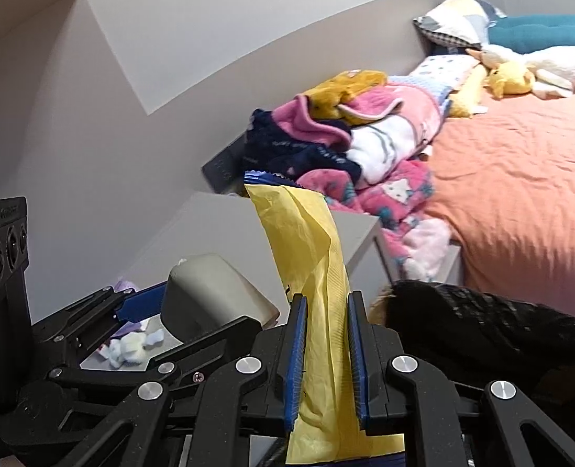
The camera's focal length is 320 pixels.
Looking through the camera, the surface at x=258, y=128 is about 27.5 inches away.
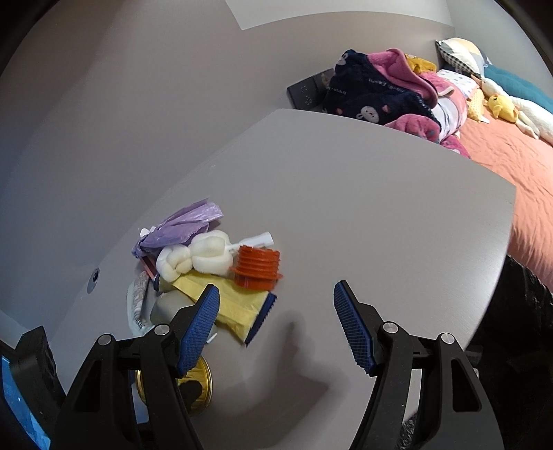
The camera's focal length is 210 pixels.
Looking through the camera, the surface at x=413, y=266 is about 5.8 inches away.
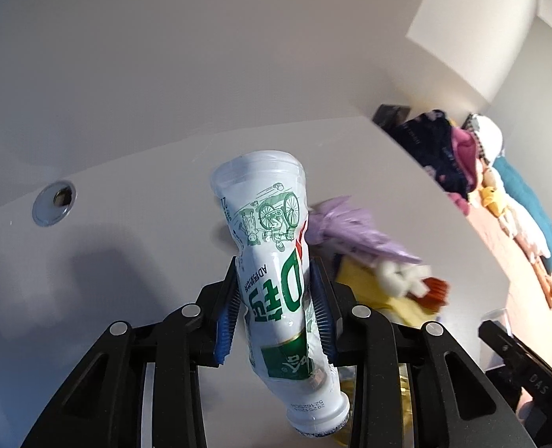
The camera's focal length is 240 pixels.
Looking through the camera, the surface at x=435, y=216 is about 13.7 inches away.
